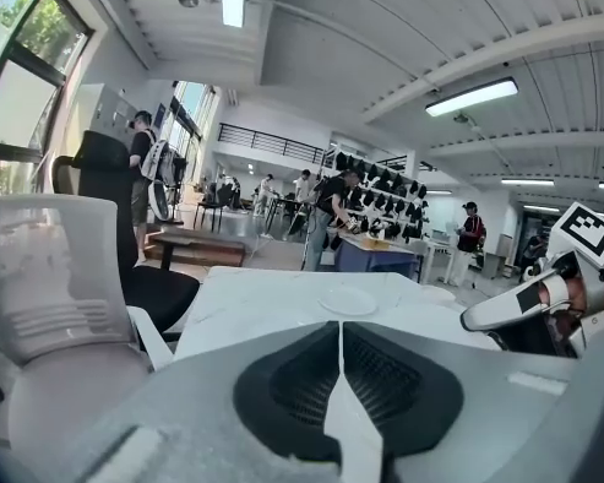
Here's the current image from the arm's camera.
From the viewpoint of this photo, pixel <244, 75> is 7.4ft away.
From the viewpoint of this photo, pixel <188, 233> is 8.9ft away.
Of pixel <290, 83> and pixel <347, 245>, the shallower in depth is pixel <347, 245>.
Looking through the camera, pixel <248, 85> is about 7.8ft away.
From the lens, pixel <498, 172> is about 9.4ft away.
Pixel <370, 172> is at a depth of 8.7ft.
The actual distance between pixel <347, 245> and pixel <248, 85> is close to 9.4ft.
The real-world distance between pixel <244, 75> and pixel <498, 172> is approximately 19.3ft.
